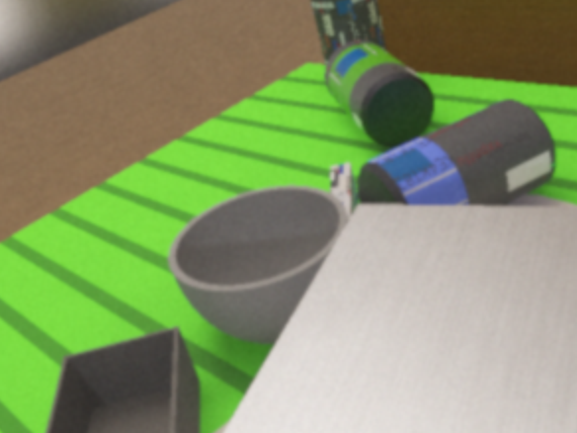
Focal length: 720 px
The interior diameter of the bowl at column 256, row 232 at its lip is 10.2 cm.
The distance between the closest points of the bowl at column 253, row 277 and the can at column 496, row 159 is 3.2 cm.
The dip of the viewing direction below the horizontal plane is 30 degrees.
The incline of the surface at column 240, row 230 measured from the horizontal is 77 degrees.
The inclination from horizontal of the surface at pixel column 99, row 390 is 90 degrees.
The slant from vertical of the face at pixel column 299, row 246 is 29 degrees.
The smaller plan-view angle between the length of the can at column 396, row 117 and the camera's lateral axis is 77 degrees.
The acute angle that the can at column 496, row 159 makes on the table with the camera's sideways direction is 26 degrees.
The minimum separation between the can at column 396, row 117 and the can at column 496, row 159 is 8.1 cm.
